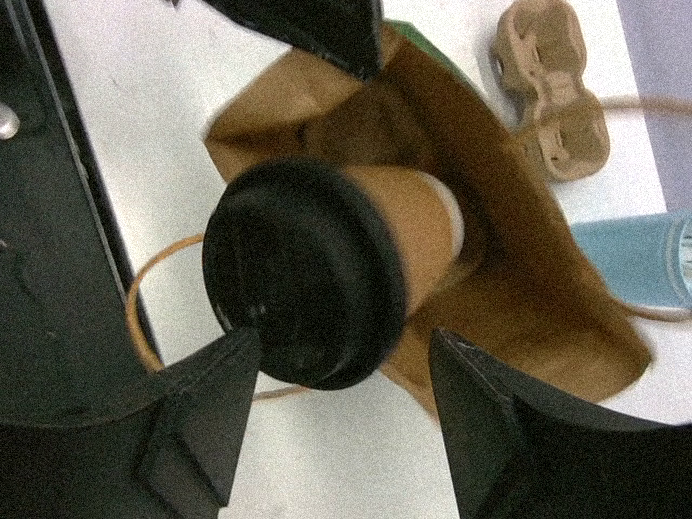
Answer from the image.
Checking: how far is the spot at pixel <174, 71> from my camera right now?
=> Approximately 41.5 cm.
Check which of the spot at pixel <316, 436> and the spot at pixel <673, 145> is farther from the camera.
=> Probably the spot at pixel <673, 145>.
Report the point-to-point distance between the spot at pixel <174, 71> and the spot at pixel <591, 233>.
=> The distance is about 50.1 cm.
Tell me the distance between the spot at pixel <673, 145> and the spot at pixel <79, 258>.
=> Best guess: 76.4 cm.
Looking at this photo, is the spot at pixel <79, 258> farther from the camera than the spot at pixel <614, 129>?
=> Nope.
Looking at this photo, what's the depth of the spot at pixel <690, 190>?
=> 60.2 cm or so.
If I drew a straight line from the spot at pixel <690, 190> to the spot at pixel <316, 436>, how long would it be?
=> roughly 61.7 cm
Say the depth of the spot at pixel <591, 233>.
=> 51.2 cm or so.
